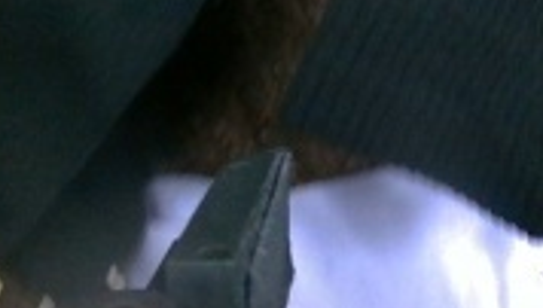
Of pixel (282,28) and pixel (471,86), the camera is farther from pixel (282,28).
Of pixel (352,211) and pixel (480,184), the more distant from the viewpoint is pixel (352,211).
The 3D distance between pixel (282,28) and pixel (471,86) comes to 5.8 cm.
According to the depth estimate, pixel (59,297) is 14.9 cm from the camera.
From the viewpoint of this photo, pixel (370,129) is 12.8 cm away.
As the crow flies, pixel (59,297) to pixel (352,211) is 7.3 cm.
